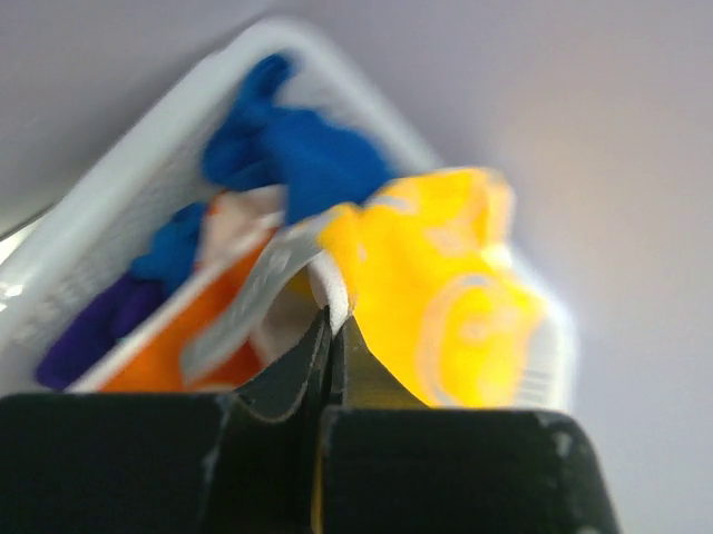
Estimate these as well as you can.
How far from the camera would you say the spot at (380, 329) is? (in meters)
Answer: 0.202 meters
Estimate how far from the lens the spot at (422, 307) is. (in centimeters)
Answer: 21.5 centimeters
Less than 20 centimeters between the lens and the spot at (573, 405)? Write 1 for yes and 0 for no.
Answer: 0
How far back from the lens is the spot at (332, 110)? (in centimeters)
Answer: 24.9 centimeters
